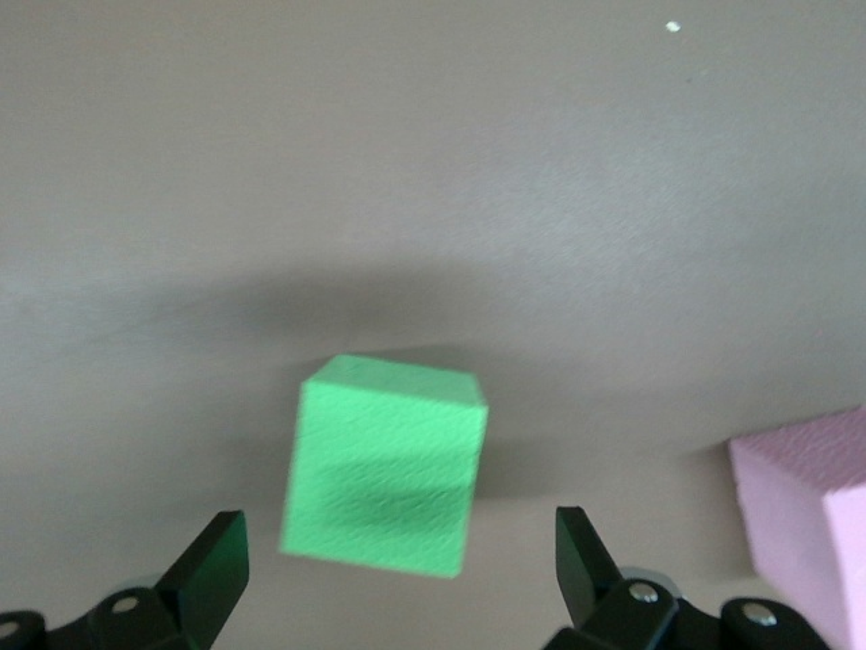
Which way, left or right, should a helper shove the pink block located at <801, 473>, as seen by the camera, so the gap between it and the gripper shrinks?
Left.
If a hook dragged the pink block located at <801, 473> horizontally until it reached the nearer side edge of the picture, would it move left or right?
Right.
